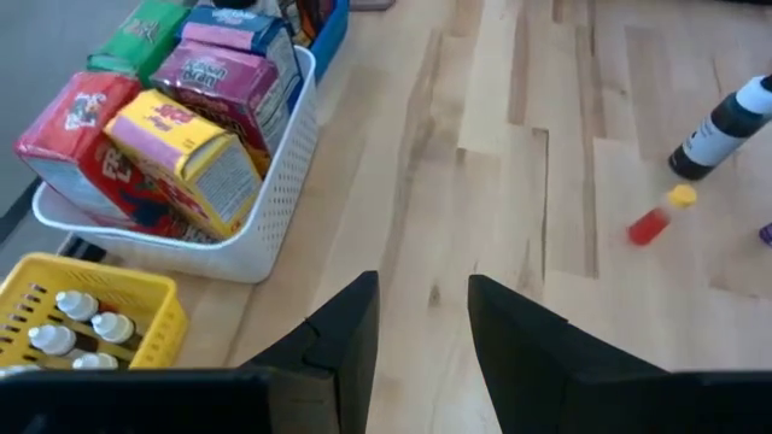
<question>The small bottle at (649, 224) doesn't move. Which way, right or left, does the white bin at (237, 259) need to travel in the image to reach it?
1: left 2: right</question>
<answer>2</answer>
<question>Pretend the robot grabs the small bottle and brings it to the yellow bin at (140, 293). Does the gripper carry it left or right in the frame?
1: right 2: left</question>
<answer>2</answer>
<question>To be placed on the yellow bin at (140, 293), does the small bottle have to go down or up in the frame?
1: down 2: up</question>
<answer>1</answer>
